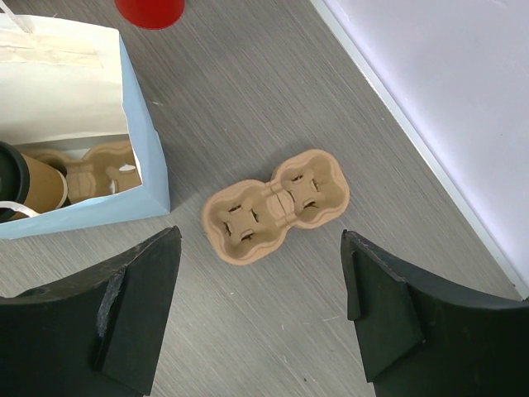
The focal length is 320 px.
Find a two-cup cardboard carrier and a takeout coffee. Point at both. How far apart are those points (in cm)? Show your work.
Two-cup cardboard carrier: pixel (275, 205), depth ≈ 44.9 cm
Takeout coffee: pixel (37, 188), depth ≈ 34.5 cm
Difference across the image ≈ 26.0 cm
Depth difference = 44.9 - 34.5 = 10.4 cm
Total distance = √(difference across the image² + depth difference²) = √(26.0² + 10.4²) = 28.0 cm
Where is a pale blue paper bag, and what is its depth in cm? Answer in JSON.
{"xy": [142, 169], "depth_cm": 22.7}
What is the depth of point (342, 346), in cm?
51.8
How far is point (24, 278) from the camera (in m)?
0.427
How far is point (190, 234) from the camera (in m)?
0.482
